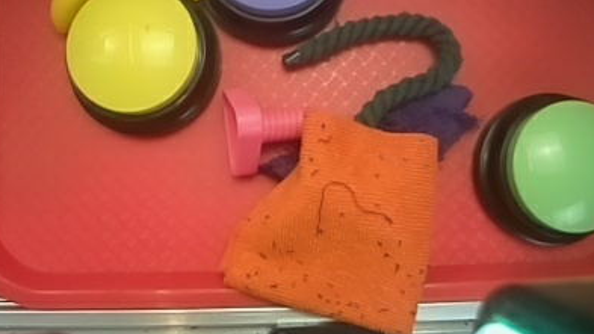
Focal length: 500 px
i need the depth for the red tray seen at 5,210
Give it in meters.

0.273 m from the camera.

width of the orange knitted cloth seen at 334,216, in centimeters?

Roughly 8.7 cm.

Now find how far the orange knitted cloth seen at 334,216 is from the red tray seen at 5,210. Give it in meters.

My estimate is 0.184 m.

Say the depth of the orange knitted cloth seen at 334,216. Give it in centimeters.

Roughly 24.1 cm.

